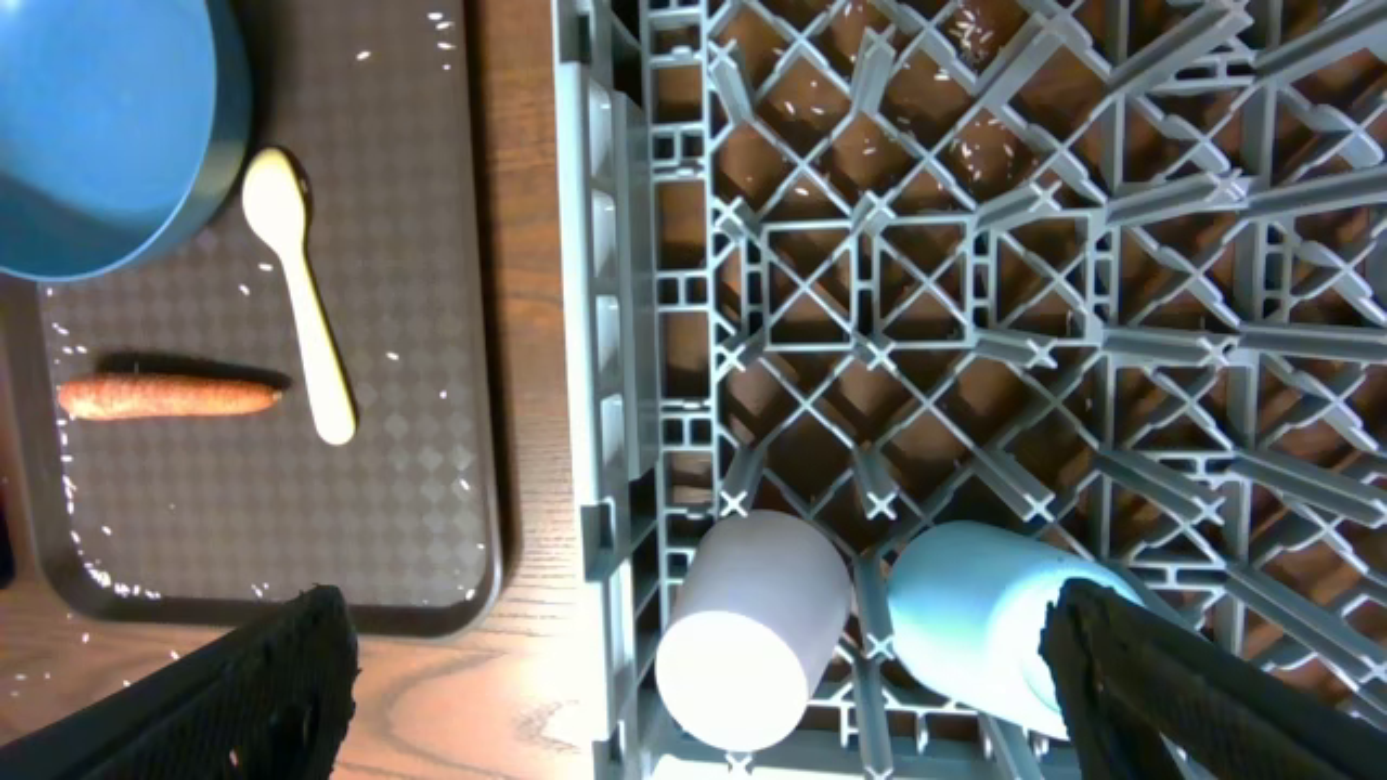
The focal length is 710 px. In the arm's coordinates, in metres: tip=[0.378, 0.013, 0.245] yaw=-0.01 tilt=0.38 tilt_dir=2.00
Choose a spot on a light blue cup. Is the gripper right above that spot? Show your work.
Light blue cup: at (976, 583)
Spot straight below the gripper: (774, 414)
Error right in the picture ≈ 0.077 m
Error up in the picture ≈ -0.048 m
Picture right, in the arm's axes = (cos(yaw), sin(yaw)) = (cos(-0.01), sin(-0.01)) = (1.000, -0.010)
Picture up, in the arm's axes = (-sin(yaw), cos(yaw)) = (0.010, 1.000)
Move = error right × picture right + error up × picture up = 0.077 × (1.000, -0.010) + (-0.048) × (0.010, 1.000) = (0.077, -0.049) m
Target = tip + move = (0.378, 0.013) + (0.077, -0.049) = (0.455, -0.036) m
Distance to move = √(0.077² + (-0.049)²) = 0.091 m
Lined up (within 0.02 m)? 0.091 ≥ 0.02, so no
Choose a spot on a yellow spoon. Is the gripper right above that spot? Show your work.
Yellow spoon: at (271, 198)
Spot straight below the gripper: (774, 414)
Error right in the picture ≈ -0.263 m
Error up in the picture ≈ 0.107 m
Picture right, in the arm's axes = (cos(yaw), sin(yaw)) = (cos(-0.01), sin(-0.01)) = (1.000, -0.010)
Picture up, in the arm's axes = (-sin(yaw), cos(yaw)) = (0.010, 1.000)
Move = error right × picture right + error up × picture up = -0.263 × (1.000, -0.010) + 0.107 × (0.010, 1.000) = (-0.262, 0.110) m
Target = tip + move = (0.378, 0.013) + (-0.262, 0.110) = (0.116, 0.123) m
Distance to move = √((-0.262)² + 0.110²) = 0.284 m
Lined up (within 0.02 m)? 0.284 ≥ 0.02, so no
